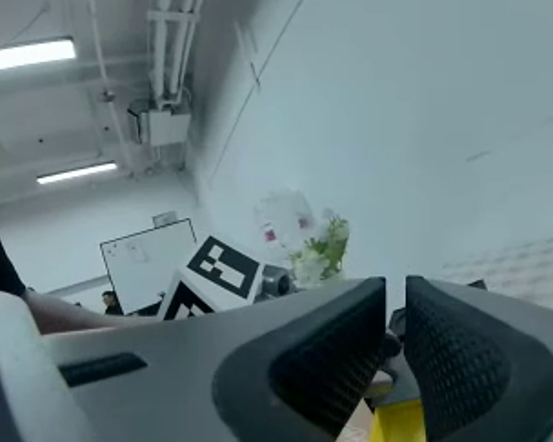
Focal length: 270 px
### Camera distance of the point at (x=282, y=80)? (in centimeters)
153.2cm

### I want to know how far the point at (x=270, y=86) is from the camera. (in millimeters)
1704mm

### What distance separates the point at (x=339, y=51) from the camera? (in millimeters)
1027mm

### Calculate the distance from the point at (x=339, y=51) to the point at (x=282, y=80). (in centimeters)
56.2cm

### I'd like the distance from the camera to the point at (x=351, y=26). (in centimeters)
90.7cm

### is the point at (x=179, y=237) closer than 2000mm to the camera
No

